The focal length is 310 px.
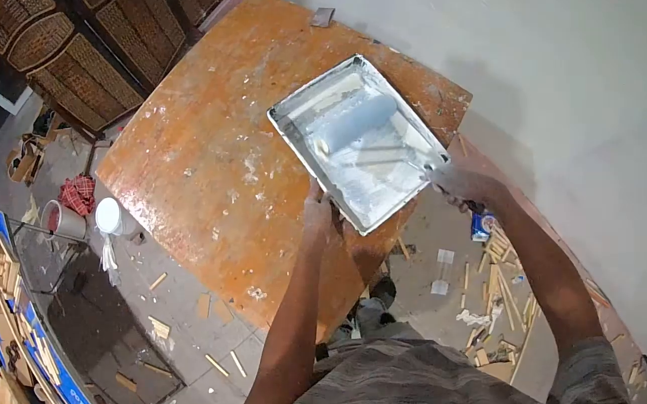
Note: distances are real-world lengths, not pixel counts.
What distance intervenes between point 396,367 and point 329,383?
0.342 feet

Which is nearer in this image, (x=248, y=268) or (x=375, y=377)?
(x=375, y=377)

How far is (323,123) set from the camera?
0.738m

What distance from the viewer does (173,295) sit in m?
1.461

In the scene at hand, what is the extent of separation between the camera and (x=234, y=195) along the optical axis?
2.334ft

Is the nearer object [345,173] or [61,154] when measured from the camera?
[345,173]

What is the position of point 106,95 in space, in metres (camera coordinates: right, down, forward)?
(-1.259, -0.576, 1.365)

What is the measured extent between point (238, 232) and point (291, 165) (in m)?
0.203

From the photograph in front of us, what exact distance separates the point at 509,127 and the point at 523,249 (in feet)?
3.585

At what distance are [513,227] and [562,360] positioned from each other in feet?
0.719

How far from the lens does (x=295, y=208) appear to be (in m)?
0.702

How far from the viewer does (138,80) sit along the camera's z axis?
1448 millimetres

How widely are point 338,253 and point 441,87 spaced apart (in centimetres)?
52.6

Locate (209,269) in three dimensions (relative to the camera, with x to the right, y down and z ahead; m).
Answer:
(-0.267, 0.164, 0.677)

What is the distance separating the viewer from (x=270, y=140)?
2.417 feet

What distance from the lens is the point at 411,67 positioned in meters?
0.773

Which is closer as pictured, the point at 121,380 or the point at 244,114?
the point at 244,114

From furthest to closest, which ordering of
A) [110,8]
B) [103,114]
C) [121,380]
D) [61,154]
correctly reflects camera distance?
[61,154]
[103,114]
[121,380]
[110,8]

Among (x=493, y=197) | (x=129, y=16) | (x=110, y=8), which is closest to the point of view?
(x=493, y=197)

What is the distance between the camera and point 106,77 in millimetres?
1259

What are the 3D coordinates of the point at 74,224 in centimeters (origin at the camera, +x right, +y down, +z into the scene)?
(-156.8, 19.5, 146.6)

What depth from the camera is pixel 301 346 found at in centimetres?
40.5

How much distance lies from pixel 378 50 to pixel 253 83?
1.203ft
